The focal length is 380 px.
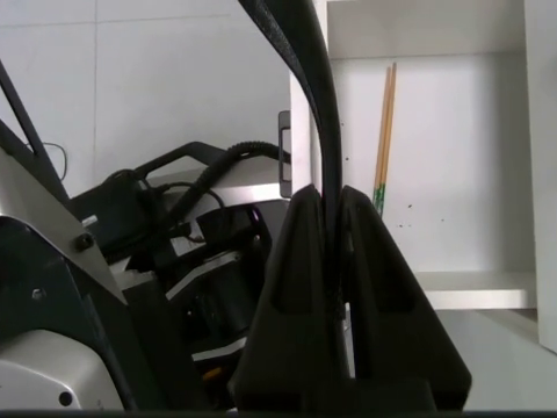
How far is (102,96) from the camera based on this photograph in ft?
3.35

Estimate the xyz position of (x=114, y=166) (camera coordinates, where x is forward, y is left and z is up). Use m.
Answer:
(1.004, 0.426, 0.110)

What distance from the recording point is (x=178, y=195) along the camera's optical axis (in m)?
0.68

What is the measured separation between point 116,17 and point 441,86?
2.993ft

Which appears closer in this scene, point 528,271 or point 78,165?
point 528,271

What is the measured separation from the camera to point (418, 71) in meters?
0.49

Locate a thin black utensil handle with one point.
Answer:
[308,80]

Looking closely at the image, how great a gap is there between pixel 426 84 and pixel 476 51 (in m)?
0.07

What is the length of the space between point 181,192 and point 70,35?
69.8cm

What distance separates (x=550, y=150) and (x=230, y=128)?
0.77 m

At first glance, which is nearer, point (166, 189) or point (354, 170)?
point (354, 170)

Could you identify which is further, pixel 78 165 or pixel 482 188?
pixel 78 165

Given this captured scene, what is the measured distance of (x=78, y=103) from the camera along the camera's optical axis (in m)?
1.03

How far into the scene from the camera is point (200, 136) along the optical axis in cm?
96.7

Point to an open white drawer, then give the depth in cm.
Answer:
(468, 151), 48.1 cm

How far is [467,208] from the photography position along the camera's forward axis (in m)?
0.48

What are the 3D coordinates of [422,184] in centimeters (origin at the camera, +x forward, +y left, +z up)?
(49.1, -19.1, 3.3)

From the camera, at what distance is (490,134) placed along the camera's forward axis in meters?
0.48

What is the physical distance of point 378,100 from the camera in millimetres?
505
